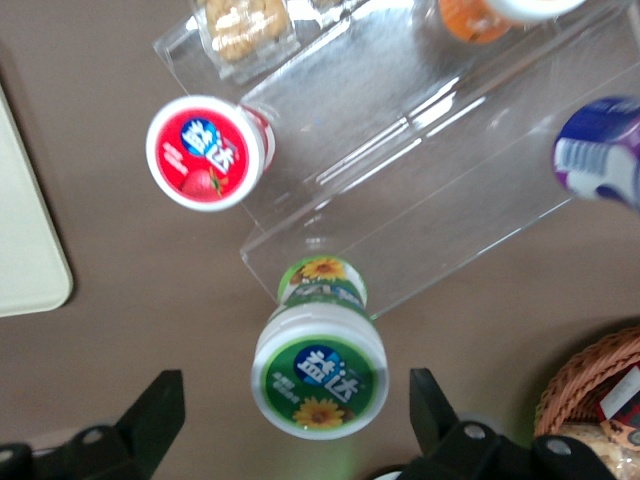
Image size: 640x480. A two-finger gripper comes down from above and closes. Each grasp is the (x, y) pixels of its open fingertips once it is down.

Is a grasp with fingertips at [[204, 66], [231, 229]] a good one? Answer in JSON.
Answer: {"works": true}

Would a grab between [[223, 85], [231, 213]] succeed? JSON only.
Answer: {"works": true}

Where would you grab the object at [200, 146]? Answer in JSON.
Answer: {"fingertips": [[197, 80], [240, 217]]}

